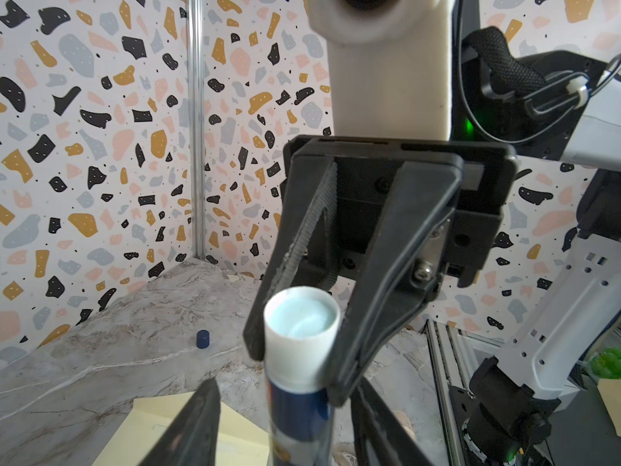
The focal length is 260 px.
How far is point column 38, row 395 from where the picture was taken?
354 mm.

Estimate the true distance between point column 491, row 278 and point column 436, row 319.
163 mm.

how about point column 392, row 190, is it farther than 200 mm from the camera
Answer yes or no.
No.

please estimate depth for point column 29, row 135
387 mm.

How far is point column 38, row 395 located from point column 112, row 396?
109 mm.

